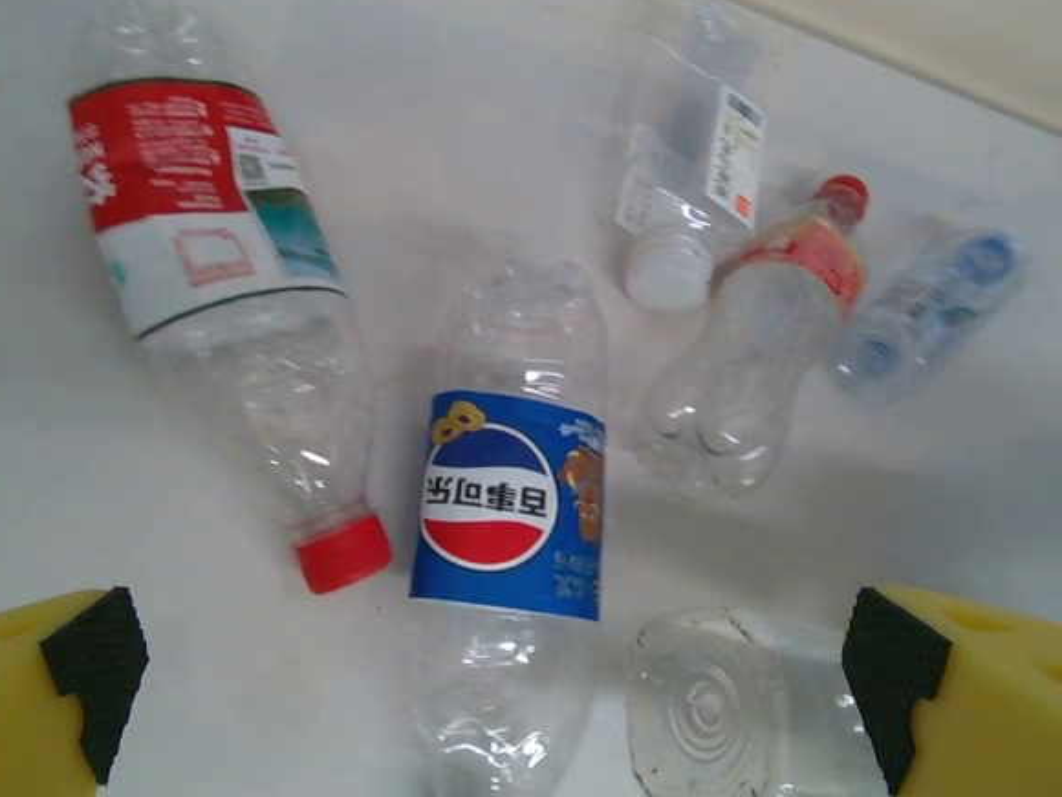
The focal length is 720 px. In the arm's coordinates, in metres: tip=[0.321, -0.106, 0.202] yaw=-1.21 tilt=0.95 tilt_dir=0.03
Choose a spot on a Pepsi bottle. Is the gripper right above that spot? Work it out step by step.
Pepsi bottle: at (508, 524)
Going straight down, the gripper lands at: (267, 662)
Error right in the image ≈ 0.070 m
Error up in the image ≈ 0.044 m
Image right, in the arm's axes = (cos(yaw), sin(yaw)) = (cos(-1.21), sin(-1.21)) = (0.353, -0.936)
Image up, in the arm's axes = (-sin(yaw), cos(yaw)) = (0.936, 0.353)
Move = error right × image right + error up × image up = 0.070 × (0.353, -0.936) + 0.044 × (0.936, 0.353) = (0.066, -0.050) m
Target = tip + move = (0.321, -0.106) + (0.066, -0.050) = (0.387, -0.156) m
Length of the move = √(0.066² + (-0.050)²) = 0.083 m
Lined up (within 0.02 m)? 0.083 ≥ 0.02, so no
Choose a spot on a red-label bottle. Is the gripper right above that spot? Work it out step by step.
Red-label bottle: at (209, 266)
Going straight down, the gripper lands at: (267, 662)
Error right in the image ≈ -0.042 m
Error up in the image ≈ 0.119 m
Image right, in the arm's axes = (cos(yaw), sin(yaw)) = (cos(-1.21), sin(-1.21)) = (0.353, -0.936)
Image up, in the arm's axes = (-sin(yaw), cos(yaw)) = (0.936, 0.353)
Move = error right × image right + error up × image up = -0.042 × (0.353, -0.936) + 0.119 × (0.936, 0.353) = (0.097, 0.081) m
Target = tip + move = (0.321, -0.106) + (0.097, 0.081) = (0.418, -0.025) m
Length of the move = √(0.097² + 0.081²) = 0.126 m
Lined up (within 0.02 m)? 0.126 ≥ 0.02, so no
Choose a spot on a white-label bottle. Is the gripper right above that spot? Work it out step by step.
White-label bottle: at (689, 167)
Going straight down, the gripper lands at: (267, 662)
Error right in the image ≈ 0.178 m
Error up in the image ≈ 0.235 m
Image right, in the arm's axes = (cos(yaw), sin(yaw)) = (cos(-1.21), sin(-1.21)) = (0.353, -0.936)
Image up, in the arm's axes = (-sin(yaw), cos(yaw)) = (0.936, 0.353)
Move = error right × image right + error up × image up = 0.178 × (0.353, -0.936) + 0.235 × (0.936, 0.353) = (0.283, -0.084) m
Target = tip + move = (0.321, -0.106) + (0.283, -0.084) = (0.604, -0.190) m
Length of the move = √(0.283² + (-0.084)²) = 0.295 m
Lined up (within 0.02 m)? 0.295 ≥ 0.02, so no
